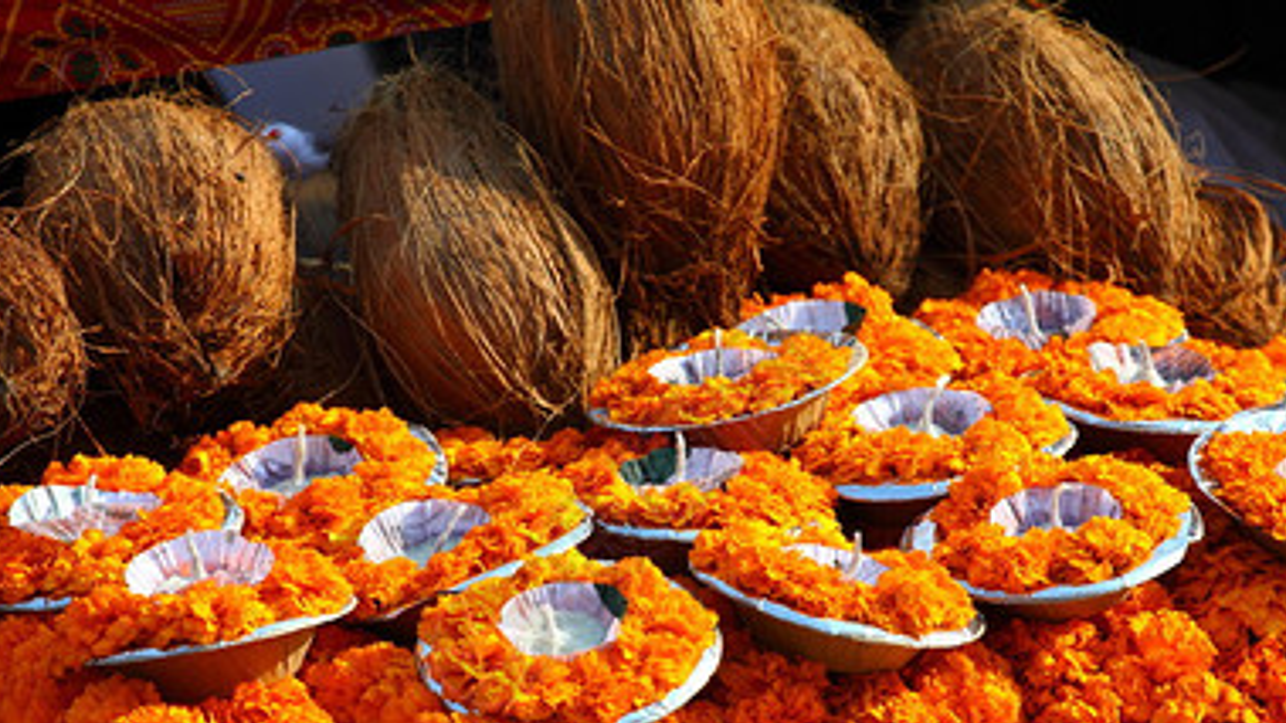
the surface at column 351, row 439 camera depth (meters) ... 0.905
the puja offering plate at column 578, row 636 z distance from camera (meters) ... 0.748
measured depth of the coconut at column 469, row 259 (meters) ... 0.934
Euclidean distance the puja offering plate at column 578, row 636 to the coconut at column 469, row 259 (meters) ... 0.241
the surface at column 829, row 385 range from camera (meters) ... 0.894
